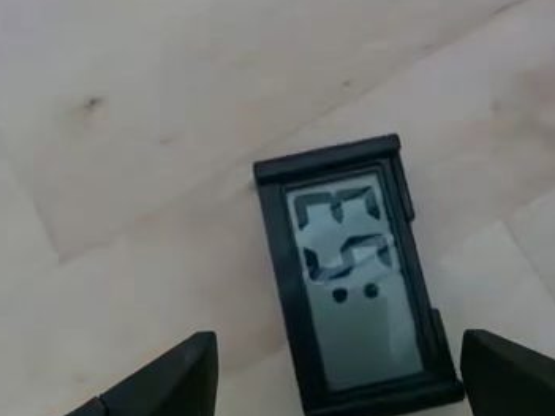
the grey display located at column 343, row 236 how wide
2.2 centimeters
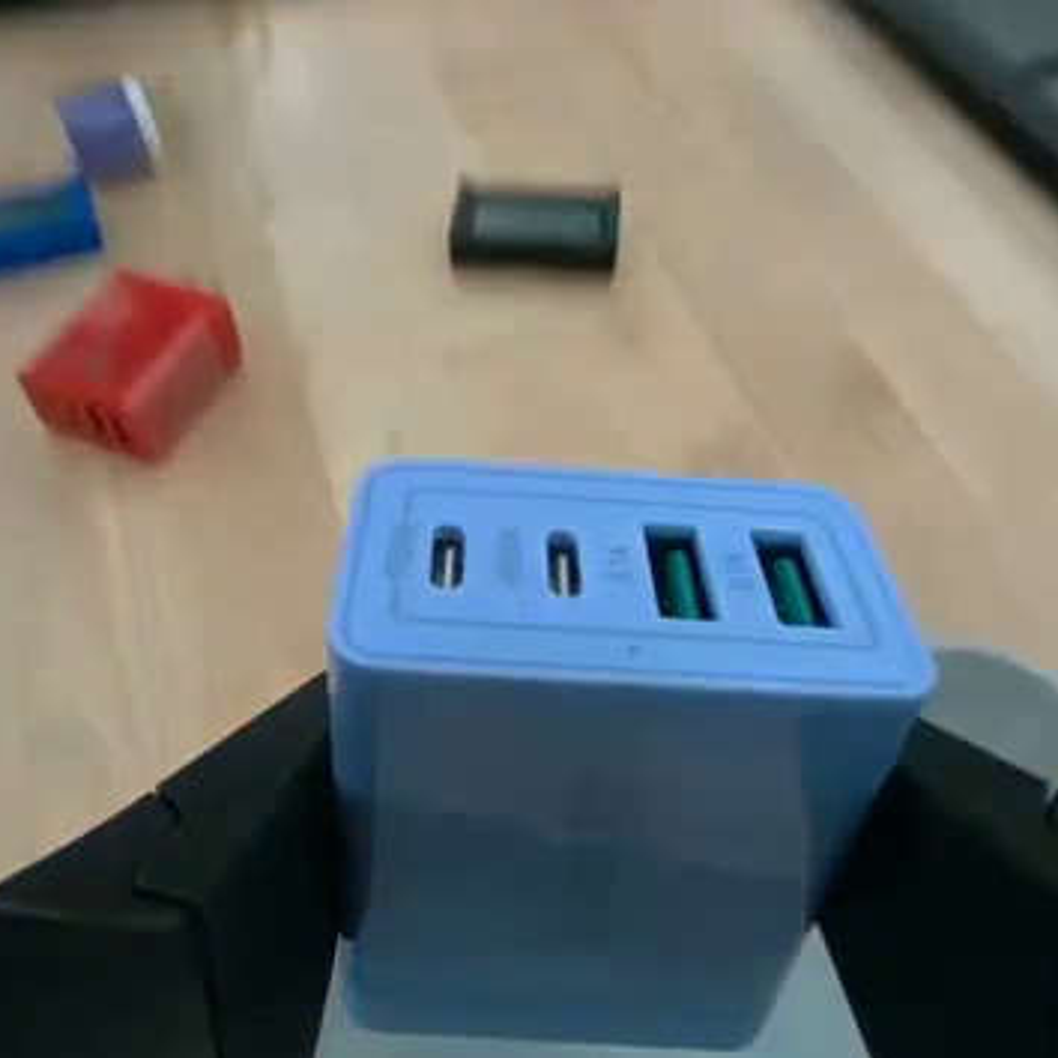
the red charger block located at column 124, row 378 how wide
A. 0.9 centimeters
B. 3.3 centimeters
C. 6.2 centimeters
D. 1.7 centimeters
C
